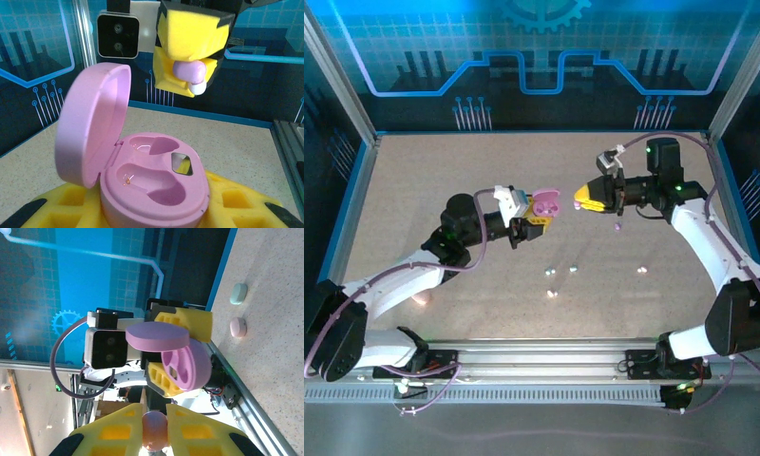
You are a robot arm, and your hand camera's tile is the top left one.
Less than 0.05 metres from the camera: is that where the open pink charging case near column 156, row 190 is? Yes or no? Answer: no
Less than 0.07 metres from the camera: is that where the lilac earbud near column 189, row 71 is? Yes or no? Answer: no
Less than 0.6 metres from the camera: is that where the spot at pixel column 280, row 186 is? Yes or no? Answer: yes
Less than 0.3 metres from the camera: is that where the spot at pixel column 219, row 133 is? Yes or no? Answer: no
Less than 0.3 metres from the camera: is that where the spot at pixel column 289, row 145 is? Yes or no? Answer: no
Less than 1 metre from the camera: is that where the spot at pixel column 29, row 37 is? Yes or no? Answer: yes
